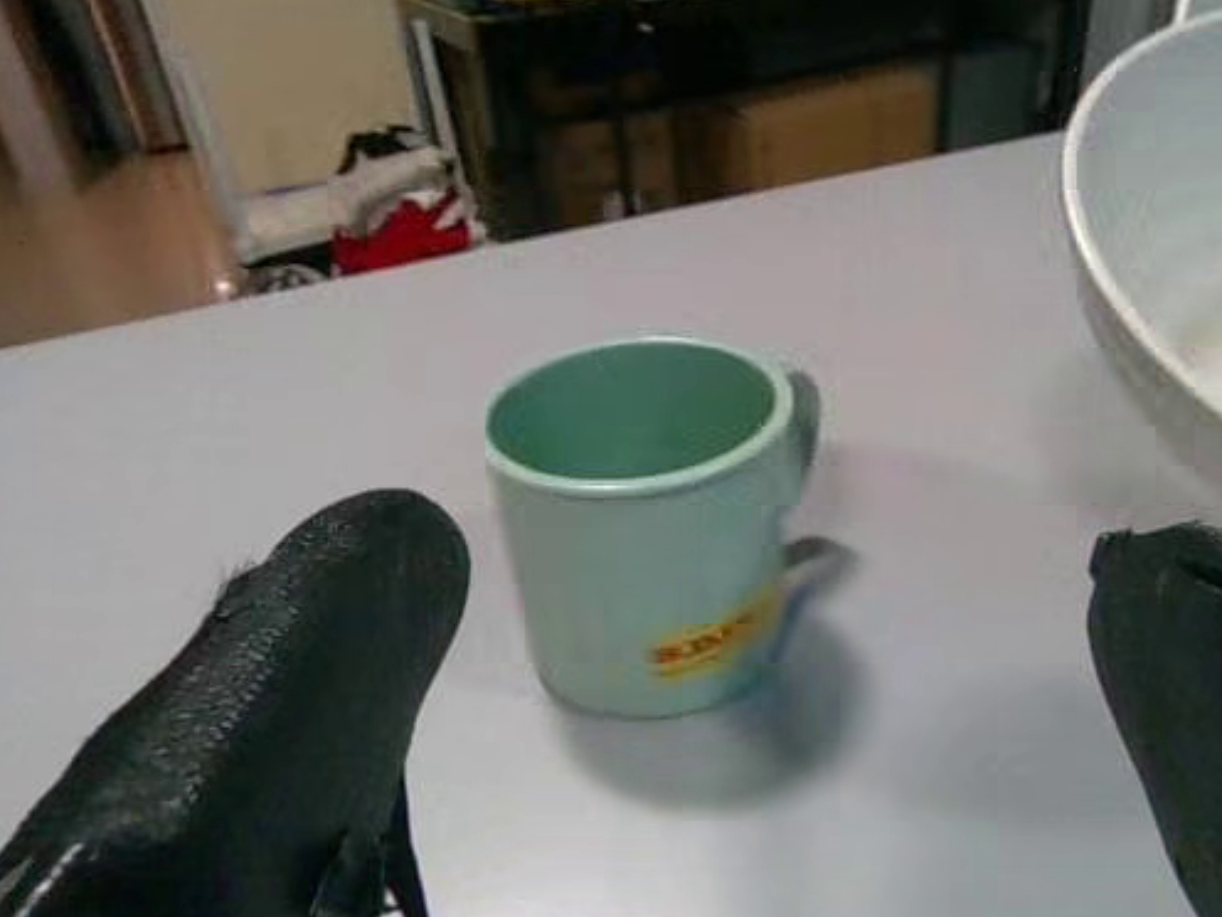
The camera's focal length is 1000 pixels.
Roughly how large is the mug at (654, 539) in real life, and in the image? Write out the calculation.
Real size ≈ 10.4 cm
Edge pixels: (654, 338), (654, 716)
Size in pixels = 716 - 338 = 378 px
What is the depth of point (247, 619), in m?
0.070
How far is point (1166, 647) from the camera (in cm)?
8.5
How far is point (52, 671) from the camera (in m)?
0.308
